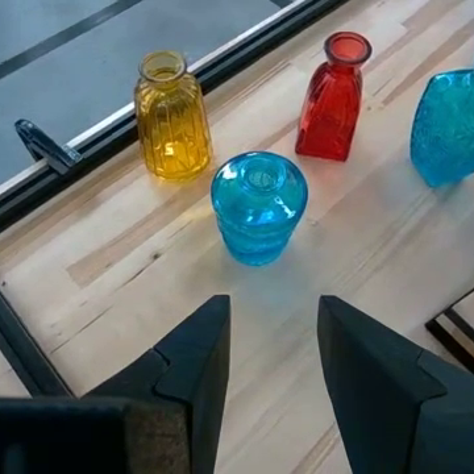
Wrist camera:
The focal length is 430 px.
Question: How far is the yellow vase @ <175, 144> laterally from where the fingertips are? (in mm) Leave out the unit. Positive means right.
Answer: -67

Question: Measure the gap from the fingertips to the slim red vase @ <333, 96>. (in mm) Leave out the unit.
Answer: 292

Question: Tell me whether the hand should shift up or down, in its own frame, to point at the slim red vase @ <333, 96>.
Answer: up

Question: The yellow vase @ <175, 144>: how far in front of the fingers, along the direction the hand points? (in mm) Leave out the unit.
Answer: 272

